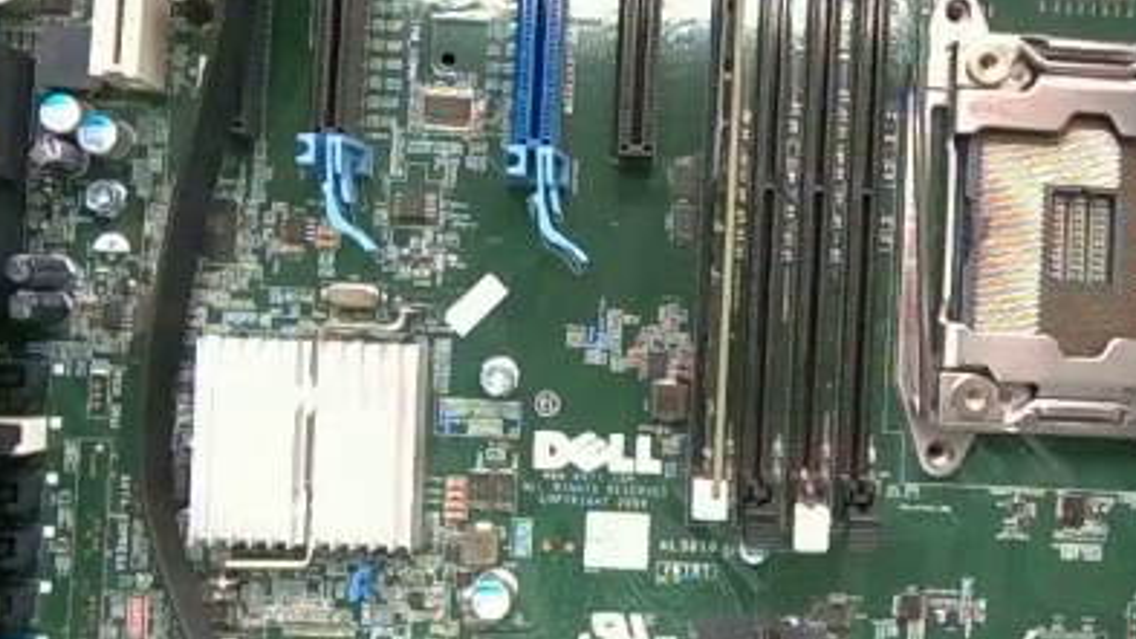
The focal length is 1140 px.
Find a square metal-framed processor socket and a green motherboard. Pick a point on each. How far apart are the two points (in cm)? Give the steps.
Square metal-framed processor socket: pixel (1076, 238), depth: about 24.3 cm
Green motherboard: pixel (651, 380), depth: about 23.9 cm
Difference in the image plane: about 9.5 cm
Depth difference = 24.3 - 23.9 = 0.4 cm
Total distance = sqrt(difference in the image plane^2 + depth difference^2) = sqrt(9.5^2 + 0.4^2) = 9.5 cm
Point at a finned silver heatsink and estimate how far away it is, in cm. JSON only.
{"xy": [307, 443], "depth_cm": 22.7}
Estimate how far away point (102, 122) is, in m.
0.23
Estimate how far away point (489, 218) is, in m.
0.24
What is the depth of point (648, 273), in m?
0.24
